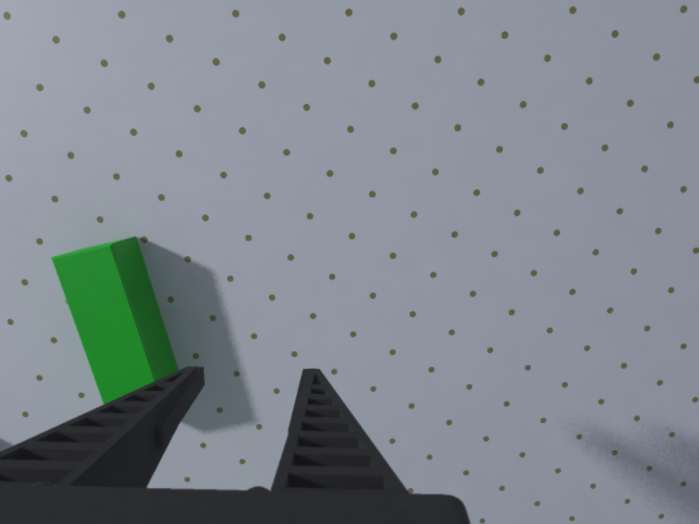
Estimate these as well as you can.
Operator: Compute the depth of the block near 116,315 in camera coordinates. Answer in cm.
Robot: 23.5 centimeters.
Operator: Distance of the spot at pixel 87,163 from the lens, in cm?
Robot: 24.9 centimeters.
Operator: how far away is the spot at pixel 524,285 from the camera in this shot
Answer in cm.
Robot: 26.6 centimeters.
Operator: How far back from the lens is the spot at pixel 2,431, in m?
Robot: 0.278 meters.
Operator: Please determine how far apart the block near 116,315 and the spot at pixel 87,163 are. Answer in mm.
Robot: 85 millimeters.
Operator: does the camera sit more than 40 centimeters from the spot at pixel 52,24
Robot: No.
